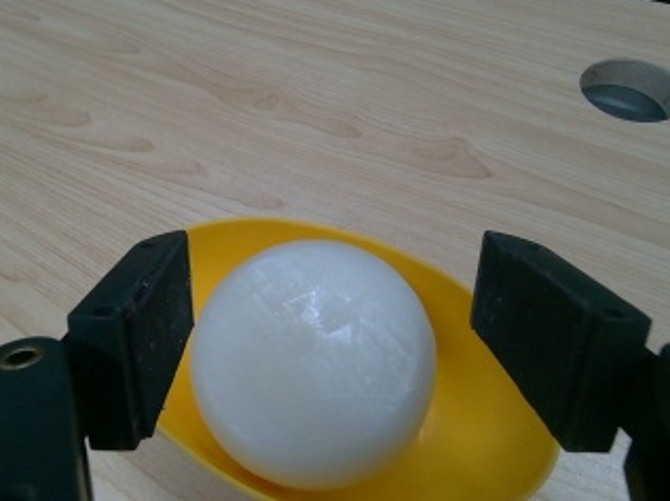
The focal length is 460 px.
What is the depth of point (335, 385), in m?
0.109
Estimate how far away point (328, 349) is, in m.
0.113
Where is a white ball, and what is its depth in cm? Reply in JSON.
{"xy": [313, 366], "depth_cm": 11.1}
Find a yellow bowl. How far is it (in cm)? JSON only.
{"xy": [480, 453], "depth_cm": 11.9}
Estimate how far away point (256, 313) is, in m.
0.120
